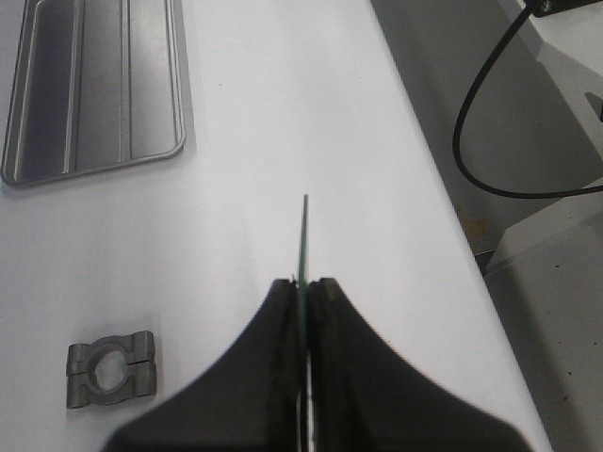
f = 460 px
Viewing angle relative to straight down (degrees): 25 degrees
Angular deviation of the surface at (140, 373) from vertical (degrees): 84 degrees
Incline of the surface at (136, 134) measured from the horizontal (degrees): 0 degrees
